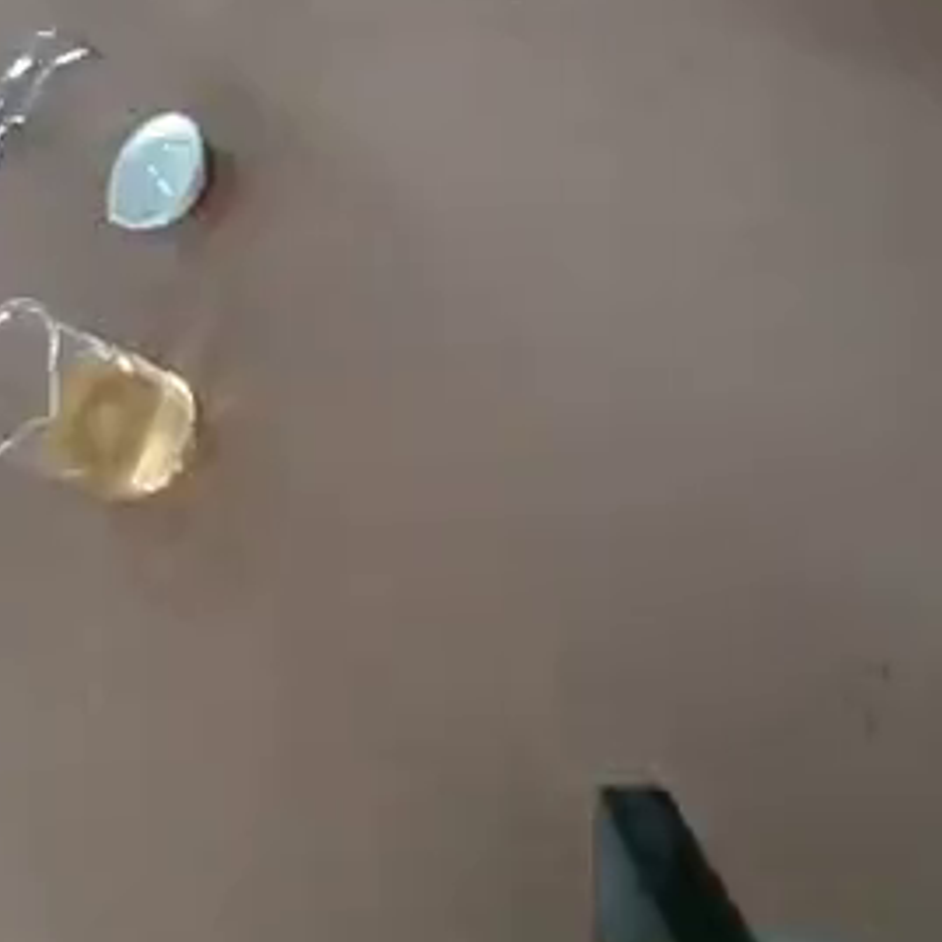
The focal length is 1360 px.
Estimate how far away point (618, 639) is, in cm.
48.4
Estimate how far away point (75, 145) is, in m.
0.840
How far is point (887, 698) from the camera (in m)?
0.417
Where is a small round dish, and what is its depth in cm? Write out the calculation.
Location: (159, 173)
Edges: (150, 229), (167, 115)
Size in pixels = √((167 - 150)² + (229 - 115)²) = 115 px
Actual size ≈ 6.4 cm
Depth = focal length × actual size / size in pixels = 1360 × 6.4 / 115 = 75.7 cm
